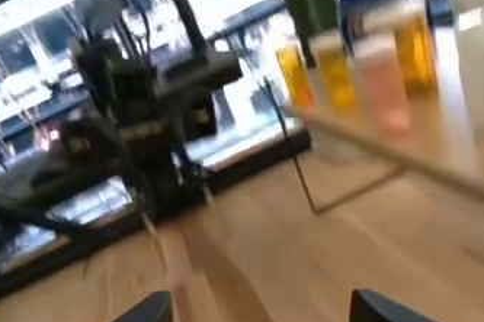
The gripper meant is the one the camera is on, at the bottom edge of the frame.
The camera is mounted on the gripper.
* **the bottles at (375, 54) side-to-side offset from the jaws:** right: 85 mm
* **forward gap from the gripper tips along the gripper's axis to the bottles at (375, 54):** 224 mm
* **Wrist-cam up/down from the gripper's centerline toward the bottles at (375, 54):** up
